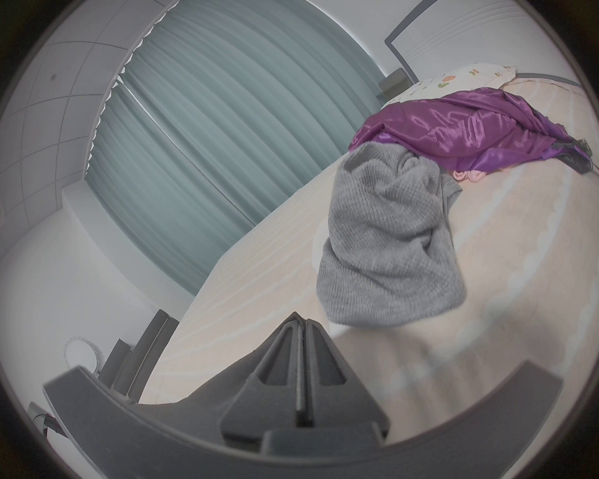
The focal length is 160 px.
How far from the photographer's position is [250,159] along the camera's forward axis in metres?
1.21

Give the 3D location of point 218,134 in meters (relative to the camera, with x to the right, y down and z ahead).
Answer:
(-0.662, -0.862, 1.097)

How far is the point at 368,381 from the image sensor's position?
0.327 feet

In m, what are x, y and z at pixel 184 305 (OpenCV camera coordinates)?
(-1.700, 0.970, 1.973)

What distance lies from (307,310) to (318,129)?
1294 millimetres

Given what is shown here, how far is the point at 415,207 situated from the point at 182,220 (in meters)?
1.97

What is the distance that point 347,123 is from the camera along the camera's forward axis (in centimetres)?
106.0

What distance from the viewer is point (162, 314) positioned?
61.80 inches

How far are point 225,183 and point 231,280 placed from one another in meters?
1.05

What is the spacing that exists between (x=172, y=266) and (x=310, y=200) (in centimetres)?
229.6

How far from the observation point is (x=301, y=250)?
360 millimetres

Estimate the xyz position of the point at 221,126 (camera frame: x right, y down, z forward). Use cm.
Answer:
(-63.0, -91.4, 106.2)

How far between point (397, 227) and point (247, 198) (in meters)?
1.42

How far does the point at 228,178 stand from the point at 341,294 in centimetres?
143.8

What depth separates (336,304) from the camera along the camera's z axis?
6.24 inches

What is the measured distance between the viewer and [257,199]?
1.38 metres

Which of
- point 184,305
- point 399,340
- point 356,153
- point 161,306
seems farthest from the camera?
point 184,305

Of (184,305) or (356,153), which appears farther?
(184,305)

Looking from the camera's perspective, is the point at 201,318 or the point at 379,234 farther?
the point at 201,318

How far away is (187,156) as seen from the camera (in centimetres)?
117.7

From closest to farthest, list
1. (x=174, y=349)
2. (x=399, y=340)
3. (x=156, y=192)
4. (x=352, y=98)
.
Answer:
(x=399, y=340) → (x=174, y=349) → (x=352, y=98) → (x=156, y=192)

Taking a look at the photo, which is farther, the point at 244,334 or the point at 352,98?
the point at 352,98

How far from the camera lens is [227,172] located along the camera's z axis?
49.86 inches
